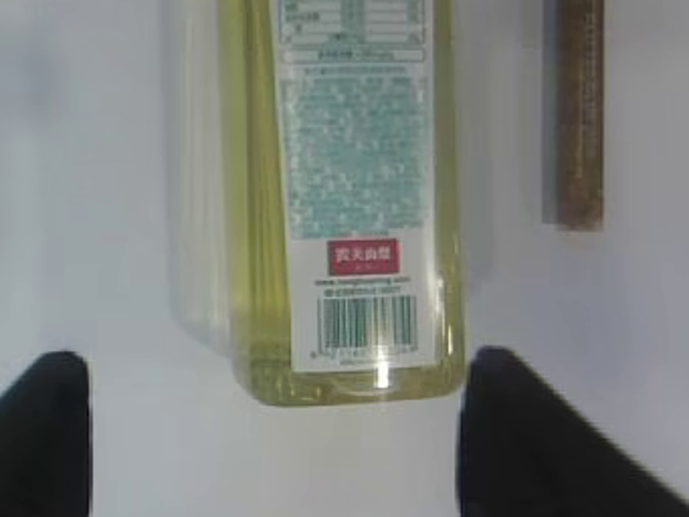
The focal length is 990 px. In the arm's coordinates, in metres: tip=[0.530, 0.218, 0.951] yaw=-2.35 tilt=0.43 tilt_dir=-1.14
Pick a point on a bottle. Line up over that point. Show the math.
Bottle: at (342, 89)
Spot straight below the gripper: (171, 280)
Error right in the picture ≈ 0.036 m
Error up in the picture ≈ 0.053 m
Picture right, in the arm's axes = (cos(yaw), sin(yaw)) = (cos(-2.35), sin(-2.35)) = (-0.703, -0.711)
Picture up, in the arm's axes = (-sin(yaw), cos(yaw)) = (0.711, -0.703)
Move = error right × picture right + error up × picture up = 0.036 × (-0.703, -0.711) + 0.053 × (0.711, -0.703) = (0.012, -0.063) m
New position = tip + move = (0.530, 0.218) + (0.012, -0.063) = (0.542, 0.155) m
Length of the move = √(0.012² + (-0.063)²) = 0.064 m
Lined up already (within 0.02 m)? 0.064 ≥ 0.02, so no
